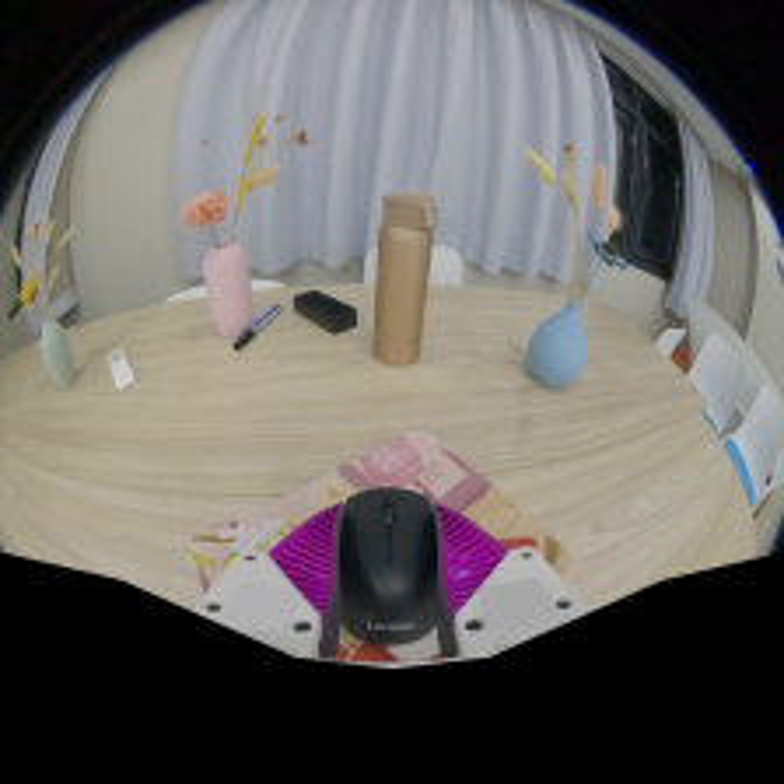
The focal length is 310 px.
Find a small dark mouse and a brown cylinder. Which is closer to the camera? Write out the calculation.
Small dark mouse: at (386, 586), depth ≈ 9.9 cm
Brown cylinder: at (411, 218), depth ≈ 28.5 cm
Comparison: 9.9 < 28.5
Closer to the camera: small dark mouse
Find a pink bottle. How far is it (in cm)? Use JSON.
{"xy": [225, 271], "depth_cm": 35.7}
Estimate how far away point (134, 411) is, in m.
0.287
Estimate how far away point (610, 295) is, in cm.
125.5
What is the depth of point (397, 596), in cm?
9.8
